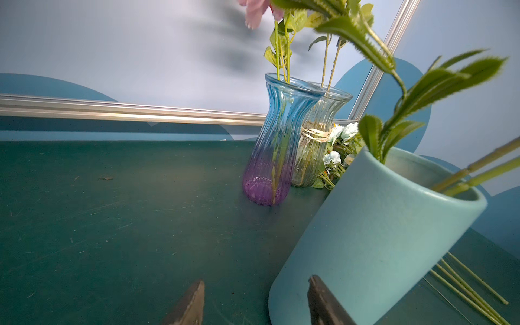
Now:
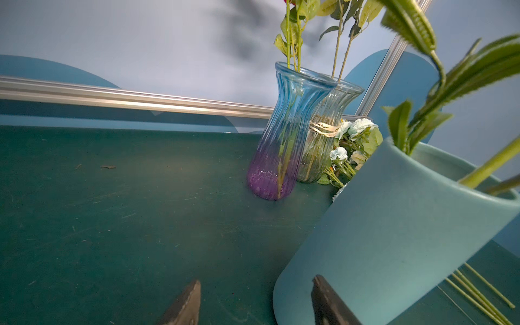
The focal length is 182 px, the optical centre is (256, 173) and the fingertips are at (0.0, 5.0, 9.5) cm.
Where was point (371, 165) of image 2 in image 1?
[350, 172]
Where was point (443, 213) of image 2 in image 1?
[412, 214]
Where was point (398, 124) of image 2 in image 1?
[368, 134]
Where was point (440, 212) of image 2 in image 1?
[410, 214]
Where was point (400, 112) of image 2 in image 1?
[366, 125]
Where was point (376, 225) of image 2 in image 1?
[356, 228]
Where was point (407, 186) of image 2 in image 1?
[381, 191]
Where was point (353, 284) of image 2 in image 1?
[341, 284]
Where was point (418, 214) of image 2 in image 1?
[391, 217]
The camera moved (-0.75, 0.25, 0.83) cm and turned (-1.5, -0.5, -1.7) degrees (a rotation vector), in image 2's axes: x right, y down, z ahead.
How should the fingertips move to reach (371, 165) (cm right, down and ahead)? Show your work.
In image 1: (350, 172)
Lens distortion: small
With the camera's turn undone = (350, 172) rotated by (1.5, 0.5, 1.7) degrees = (352, 170)
Parallax in x = 352 - 371 = -19 px
Pixels from centre = 352 - 256 = 96 px
Depth = (focal length × move right - pixels from centre × move ahead) / parallax = (182 × (-0.75) - 96 × 0.83) / (-19) = (-136.5 - 79.68) / (-19) = -216.18 / (-19) = 11.4 cm
Right of the camera = (x - centre x) × depth / focal length = (371 - 256) × 11.4 / 182 = 7.2 cm
Down from the camera = (y - centre y) × depth / focal length = (165 - 173) × 11.4 / 182 = -0.5 cm
From the fingertips = (right, down, depth) - fingertips = (7.2, -0.5, 11.4) - (0.0, 5.0, 9.5) = (7.2, -5.5, 1.9) cm
Between the fingers? no
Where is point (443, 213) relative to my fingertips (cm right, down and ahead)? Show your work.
In image 1: (412, 214)
Lens distortion: small
With the camera's turn undone = (412, 214) rotated by (1.5, 0.5, 1.7) degrees = (413, 214)
Parallax in x = 413 - 443 = -30 px
Pixels from centre = 413 - 256 = 157 px
Depth = (focal length × move right - pixels from centre × move ahead) / parallax = (182 × (-0.75) - 157 × 0.83) / (-30) = (-136.5 - 130.31) / (-30) = -266.81 / (-30) = 8.9 cm
Right of the camera ≈ 9.1 cm
Down from the camera ≈ 1.7 cm
From the fingertips = (right, down, depth) - fingertips = (9.1, 1.7, 8.9) - (0.0, 5.0, 9.5) = (9.1, -3.3, -0.6) cm
Between the fingers? no
